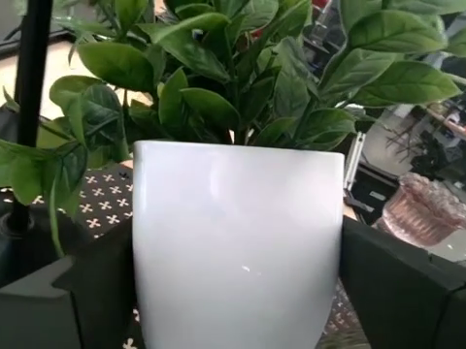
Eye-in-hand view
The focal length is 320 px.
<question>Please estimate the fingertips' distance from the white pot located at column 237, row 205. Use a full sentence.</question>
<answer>The white pot located at column 237, row 205 lies roughly 3 centimeters from the fingertips.</answer>
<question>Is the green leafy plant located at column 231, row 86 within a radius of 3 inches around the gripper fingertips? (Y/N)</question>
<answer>Y.</answer>
